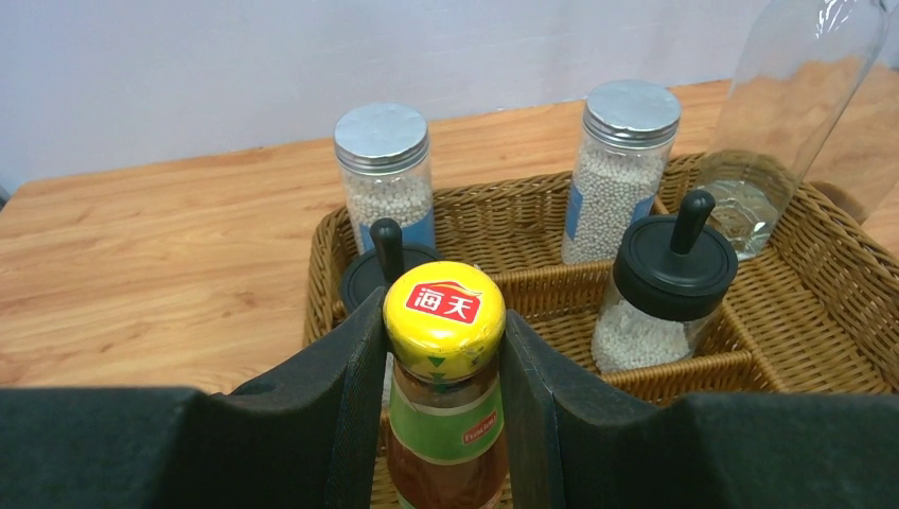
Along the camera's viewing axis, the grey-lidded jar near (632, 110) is 10.9 in out.
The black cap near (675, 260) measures 2.6 in across.
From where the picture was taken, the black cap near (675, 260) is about 9.7 in away.
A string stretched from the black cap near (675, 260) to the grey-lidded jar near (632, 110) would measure 3.8 in.
